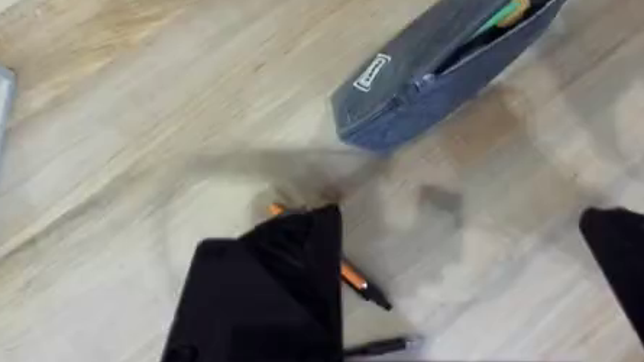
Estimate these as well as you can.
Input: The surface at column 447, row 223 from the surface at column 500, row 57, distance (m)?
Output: About 0.160 meters
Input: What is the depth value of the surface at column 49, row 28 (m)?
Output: About 0.492 meters
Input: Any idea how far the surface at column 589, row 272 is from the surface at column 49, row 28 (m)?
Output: About 0.560 meters
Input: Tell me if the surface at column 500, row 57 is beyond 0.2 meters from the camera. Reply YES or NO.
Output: YES
